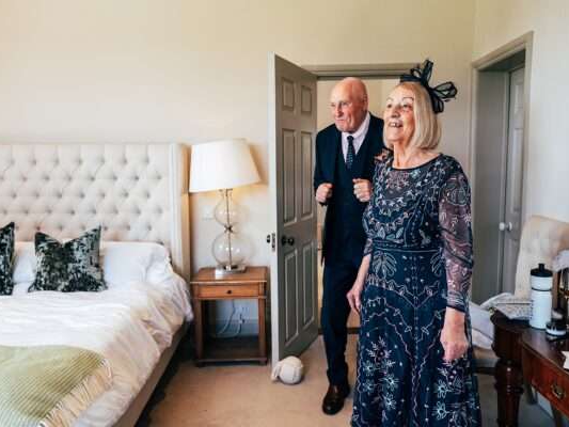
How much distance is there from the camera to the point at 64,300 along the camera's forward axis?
102 inches

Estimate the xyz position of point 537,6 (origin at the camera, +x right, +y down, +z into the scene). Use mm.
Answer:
(1385, -1131, 2532)

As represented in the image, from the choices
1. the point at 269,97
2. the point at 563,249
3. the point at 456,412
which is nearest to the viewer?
the point at 456,412

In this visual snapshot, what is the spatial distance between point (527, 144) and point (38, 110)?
131 inches

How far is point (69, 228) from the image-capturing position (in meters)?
3.34

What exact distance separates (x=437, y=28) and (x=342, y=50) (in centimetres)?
70

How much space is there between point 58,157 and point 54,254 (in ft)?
2.71

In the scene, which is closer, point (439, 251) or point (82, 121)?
point (439, 251)

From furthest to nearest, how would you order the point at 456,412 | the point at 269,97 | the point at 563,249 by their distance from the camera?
the point at 269,97
the point at 563,249
the point at 456,412

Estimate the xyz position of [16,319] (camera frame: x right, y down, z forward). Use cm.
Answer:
(-134, 53, 228)

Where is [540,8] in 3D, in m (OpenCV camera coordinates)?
(1.38, -1.11, 2.50)

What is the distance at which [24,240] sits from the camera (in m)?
3.34

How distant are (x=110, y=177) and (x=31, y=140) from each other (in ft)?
2.36

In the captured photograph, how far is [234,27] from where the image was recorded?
10.9ft

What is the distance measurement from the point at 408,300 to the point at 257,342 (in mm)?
2012

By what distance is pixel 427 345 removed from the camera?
1585mm

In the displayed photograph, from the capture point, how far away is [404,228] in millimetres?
1603

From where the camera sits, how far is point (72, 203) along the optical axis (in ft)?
10.9

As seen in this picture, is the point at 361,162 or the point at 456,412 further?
the point at 361,162

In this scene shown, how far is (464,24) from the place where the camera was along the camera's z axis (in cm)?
334

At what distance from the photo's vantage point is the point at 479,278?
3453 mm

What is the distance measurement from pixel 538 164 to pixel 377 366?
1.58 metres

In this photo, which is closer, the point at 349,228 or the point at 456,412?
the point at 456,412
